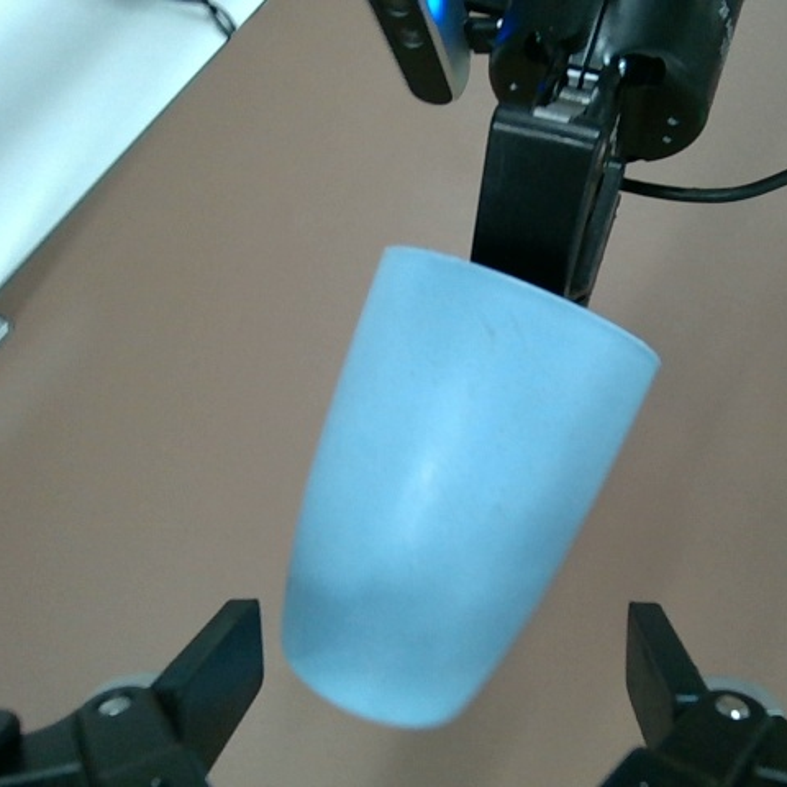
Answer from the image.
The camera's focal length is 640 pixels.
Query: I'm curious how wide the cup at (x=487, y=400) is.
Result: 7.2 centimetres
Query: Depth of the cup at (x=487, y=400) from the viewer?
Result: 14.9 centimetres
